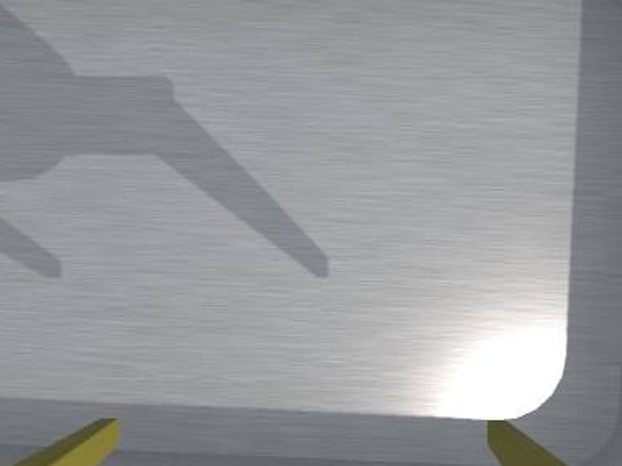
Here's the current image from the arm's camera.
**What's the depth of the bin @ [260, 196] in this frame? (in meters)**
0.251 m

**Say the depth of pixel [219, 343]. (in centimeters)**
25.0 cm

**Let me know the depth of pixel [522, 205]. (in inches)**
9.7 in

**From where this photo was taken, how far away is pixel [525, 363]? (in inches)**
9.6 in

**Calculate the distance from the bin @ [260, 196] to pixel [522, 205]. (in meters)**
0.105 m

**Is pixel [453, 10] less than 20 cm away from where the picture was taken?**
No

